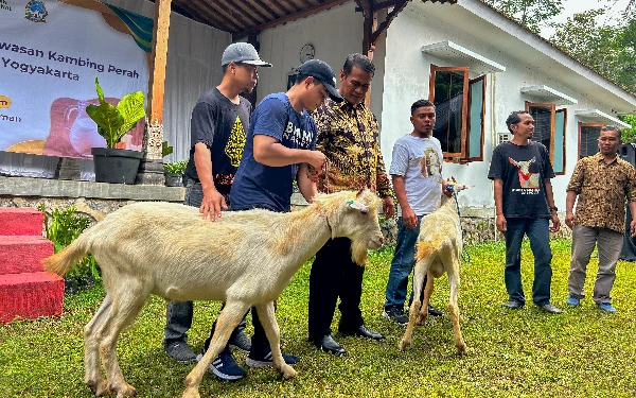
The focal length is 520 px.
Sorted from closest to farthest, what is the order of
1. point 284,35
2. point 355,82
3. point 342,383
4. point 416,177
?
point 342,383 < point 355,82 < point 416,177 < point 284,35

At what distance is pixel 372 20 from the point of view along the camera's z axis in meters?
9.13

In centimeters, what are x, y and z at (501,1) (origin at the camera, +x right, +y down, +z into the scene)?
(1041, -1116, 2936)

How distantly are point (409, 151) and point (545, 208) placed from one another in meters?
1.67

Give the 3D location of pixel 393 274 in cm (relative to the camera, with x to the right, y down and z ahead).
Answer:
(69, 69, 472)

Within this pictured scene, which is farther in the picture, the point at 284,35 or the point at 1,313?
the point at 284,35

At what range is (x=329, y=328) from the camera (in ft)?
12.5

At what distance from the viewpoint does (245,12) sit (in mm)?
10812

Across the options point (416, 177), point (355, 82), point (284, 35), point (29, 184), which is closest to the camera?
point (355, 82)

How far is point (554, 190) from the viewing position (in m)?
14.7

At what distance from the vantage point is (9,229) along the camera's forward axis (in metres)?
5.39

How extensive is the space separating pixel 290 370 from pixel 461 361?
4.12ft

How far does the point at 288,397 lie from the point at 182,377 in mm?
708

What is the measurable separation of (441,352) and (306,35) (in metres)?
8.19

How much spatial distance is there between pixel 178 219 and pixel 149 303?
2.53 m

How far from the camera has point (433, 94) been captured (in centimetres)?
1051

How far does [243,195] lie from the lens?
3166 millimetres

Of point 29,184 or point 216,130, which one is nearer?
point 216,130

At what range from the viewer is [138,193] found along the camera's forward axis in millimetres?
6863

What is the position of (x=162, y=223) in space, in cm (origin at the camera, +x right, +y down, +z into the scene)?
(-85, 13, 285)

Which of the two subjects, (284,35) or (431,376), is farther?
(284,35)

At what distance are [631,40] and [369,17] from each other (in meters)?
26.4

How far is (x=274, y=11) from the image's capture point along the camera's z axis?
34.8ft
